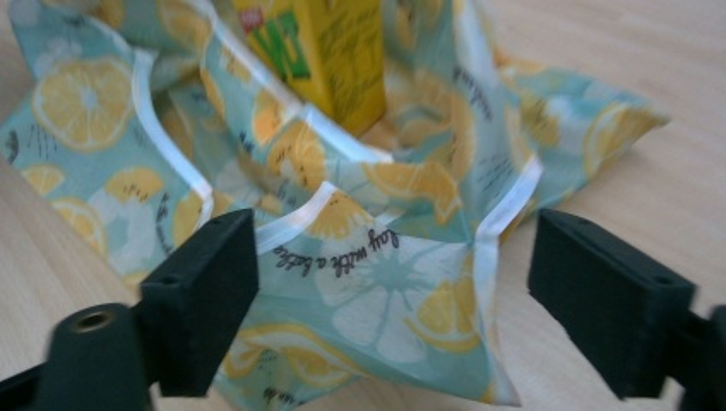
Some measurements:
Prompt: Work out how far point x=641, y=86 is from the camera's viewpoint. Roughly is fine.
Response: Approximately 22 cm.

Prompt: Pick the farther one: point x=250, y=238 or point x=36, y=262.
Response: Point x=36, y=262 is the more distant one.

Prompt: Judging from the image, how far is point x=641, y=86 from point x=149, y=300? Roughly is fine.
Response: They're about 27 cm apart.

Prompt: Let me know the depth of point x=52, y=293. Roughly is fine.
Response: Its depth is about 19 cm.

Prompt: Which one is deeper in the image, point x=627, y=139 or point x=209, y=351?
Response: I think point x=627, y=139.

Prompt: Tell me if point x=149, y=300 is beyond 3 cm from the camera. Reply YES or NO.
Response: YES

